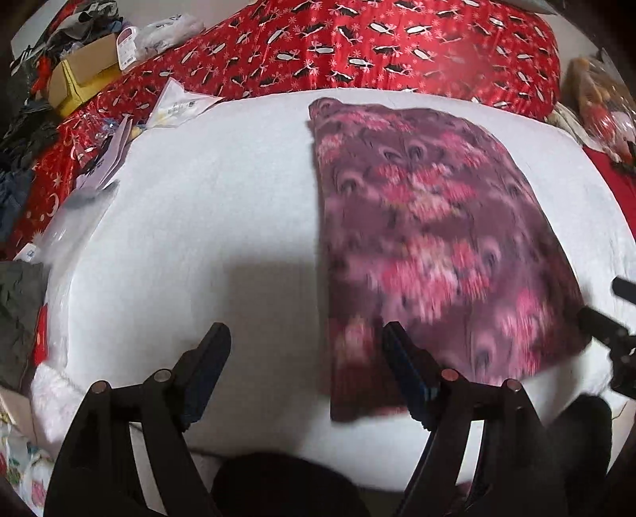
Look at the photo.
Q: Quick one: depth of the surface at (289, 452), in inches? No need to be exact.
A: 5 in.
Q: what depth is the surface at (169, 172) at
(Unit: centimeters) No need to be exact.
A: 32 cm.
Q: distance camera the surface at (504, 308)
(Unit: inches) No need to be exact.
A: 5 in.
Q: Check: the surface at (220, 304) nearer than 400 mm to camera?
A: Yes.
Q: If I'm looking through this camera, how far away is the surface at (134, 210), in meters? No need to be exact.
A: 0.28 m.
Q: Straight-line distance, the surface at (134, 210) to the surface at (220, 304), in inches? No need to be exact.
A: 9 in.
